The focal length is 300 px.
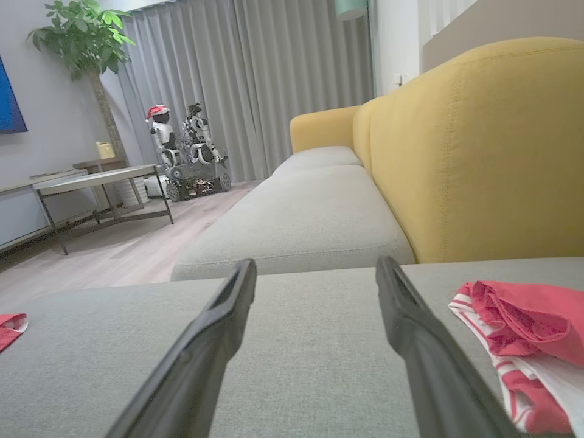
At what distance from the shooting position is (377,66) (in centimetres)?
303.3

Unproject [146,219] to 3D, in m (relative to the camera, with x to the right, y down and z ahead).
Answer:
(-1.248, 0.013, 2.676)

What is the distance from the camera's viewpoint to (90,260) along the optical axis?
1.894m

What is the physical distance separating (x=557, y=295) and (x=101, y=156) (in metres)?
3.416

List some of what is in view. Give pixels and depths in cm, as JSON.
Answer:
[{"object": "grey sofa seat", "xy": [311, 213], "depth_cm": 77.1}, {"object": "low table", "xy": [100, 179], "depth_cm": 201.0}]

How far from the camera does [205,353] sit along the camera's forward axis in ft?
0.236

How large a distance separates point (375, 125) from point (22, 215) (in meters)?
2.399

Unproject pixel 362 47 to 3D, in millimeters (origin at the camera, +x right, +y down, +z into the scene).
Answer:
(772, -1855, 3344)

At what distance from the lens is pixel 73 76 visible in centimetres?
306.5

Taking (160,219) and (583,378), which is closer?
(583,378)

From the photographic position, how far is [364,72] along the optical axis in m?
3.407

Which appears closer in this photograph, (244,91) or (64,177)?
(64,177)

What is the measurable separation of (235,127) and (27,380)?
3.687 m

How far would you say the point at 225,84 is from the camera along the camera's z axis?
11.902 ft

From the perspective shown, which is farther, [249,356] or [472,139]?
[472,139]

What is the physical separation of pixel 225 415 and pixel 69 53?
146.85 inches

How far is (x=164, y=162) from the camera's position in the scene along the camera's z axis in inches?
143.02

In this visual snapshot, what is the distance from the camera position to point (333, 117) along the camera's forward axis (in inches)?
108.94
